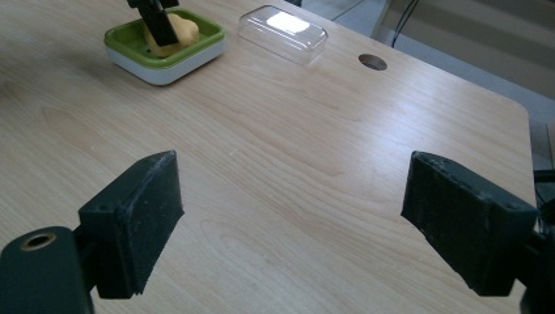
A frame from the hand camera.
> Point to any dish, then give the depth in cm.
x=164, y=50, 33.5 cm
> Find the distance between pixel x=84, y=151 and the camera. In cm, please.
25.8 cm
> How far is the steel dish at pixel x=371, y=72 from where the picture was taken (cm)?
I don't see the steel dish anywhere in the frame.
